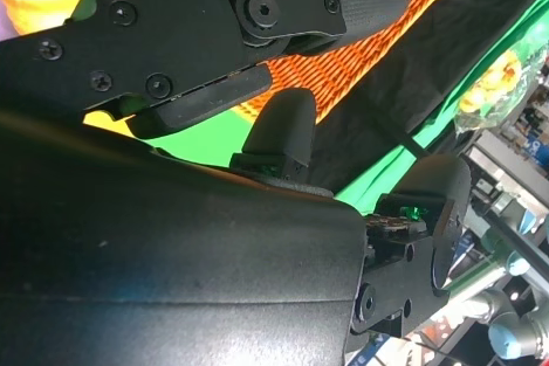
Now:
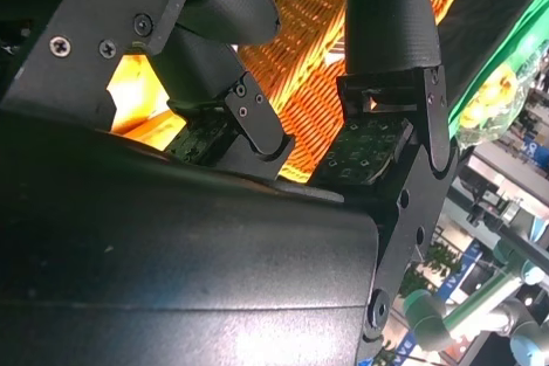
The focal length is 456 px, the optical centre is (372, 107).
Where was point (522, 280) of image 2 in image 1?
[507, 270]
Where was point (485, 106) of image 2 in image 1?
[485, 92]
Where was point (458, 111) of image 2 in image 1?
[458, 94]
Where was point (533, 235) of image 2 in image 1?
[522, 227]
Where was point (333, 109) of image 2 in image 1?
[324, 70]
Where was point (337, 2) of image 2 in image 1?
out of view
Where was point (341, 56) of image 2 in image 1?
hidden
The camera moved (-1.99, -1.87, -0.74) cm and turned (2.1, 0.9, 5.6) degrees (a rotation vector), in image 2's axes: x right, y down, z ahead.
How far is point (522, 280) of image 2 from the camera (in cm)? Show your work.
In image 1: (507, 270)
Lens distortion: small
Corrected for the turn = (507, 270) rotated by (-2.1, -0.9, -5.6) degrees = (517, 274)
Parallax in y = 274 − 280 = -6 px, too small to triangulate
Depth by eye ≈ 136.2 cm
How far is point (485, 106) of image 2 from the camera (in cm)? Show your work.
In image 1: (485, 92)
Lens distortion: small
Corrected for the turn = (485, 92) rotated by (-2.1, -0.9, -5.6) degrees = (476, 98)
Parallax in x = 476 − 485 = -9 px, too small to triangulate
Depth by eye ≈ 101.1 cm
